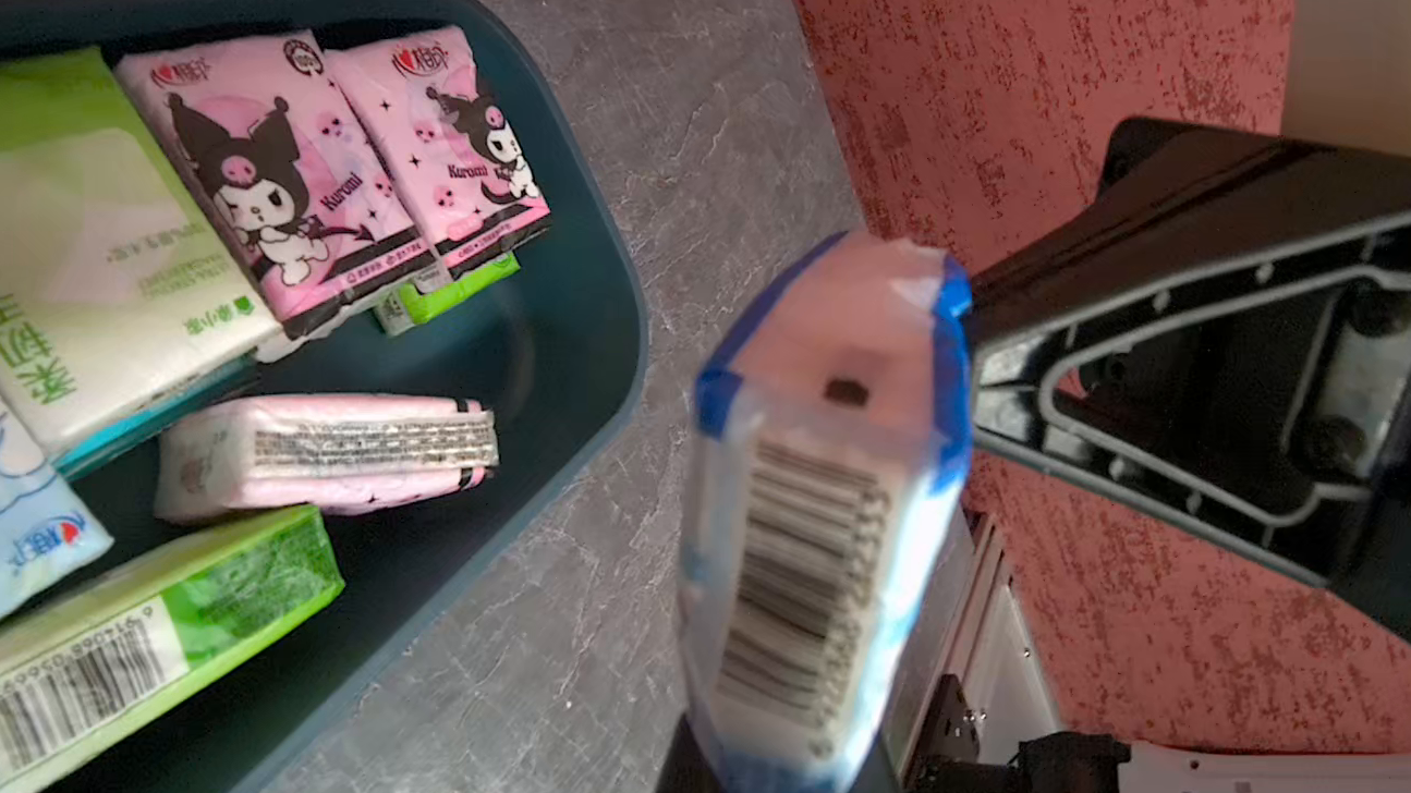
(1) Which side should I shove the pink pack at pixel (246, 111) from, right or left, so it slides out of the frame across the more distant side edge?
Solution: left
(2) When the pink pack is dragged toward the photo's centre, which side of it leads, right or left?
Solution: right
